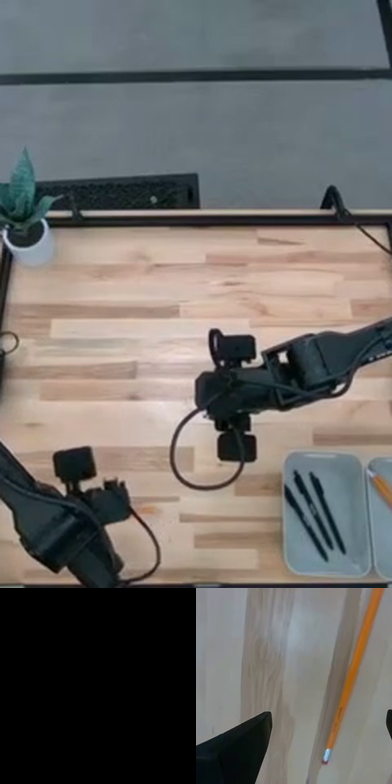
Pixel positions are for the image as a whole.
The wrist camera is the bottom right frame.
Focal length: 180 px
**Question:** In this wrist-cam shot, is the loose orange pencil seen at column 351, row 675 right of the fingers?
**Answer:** yes

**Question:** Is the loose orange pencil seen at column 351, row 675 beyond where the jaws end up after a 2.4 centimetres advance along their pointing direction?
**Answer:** yes

